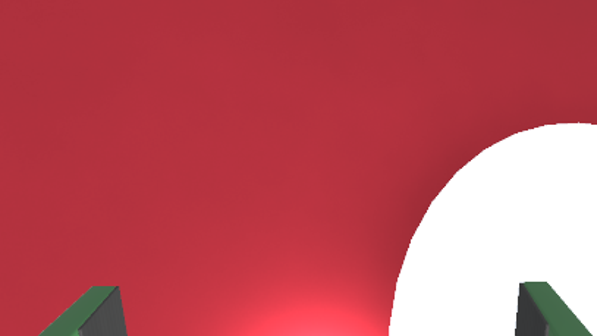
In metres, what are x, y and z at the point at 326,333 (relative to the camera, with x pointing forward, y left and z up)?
(0.172, -0.010, -0.058)

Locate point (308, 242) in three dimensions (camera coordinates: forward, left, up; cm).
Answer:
(17.9, -0.4, -2.7)

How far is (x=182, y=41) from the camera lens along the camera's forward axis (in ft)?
0.62

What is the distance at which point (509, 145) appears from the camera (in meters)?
0.18

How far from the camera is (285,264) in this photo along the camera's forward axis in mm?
176

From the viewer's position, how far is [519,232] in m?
0.19

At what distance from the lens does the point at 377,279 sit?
0.588 feet

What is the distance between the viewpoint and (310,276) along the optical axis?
0.578 ft

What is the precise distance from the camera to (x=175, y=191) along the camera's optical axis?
0.18 metres

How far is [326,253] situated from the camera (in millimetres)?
179

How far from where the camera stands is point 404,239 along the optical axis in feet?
0.60

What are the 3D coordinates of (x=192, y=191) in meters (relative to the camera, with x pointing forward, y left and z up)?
(0.177, 0.036, -0.008)
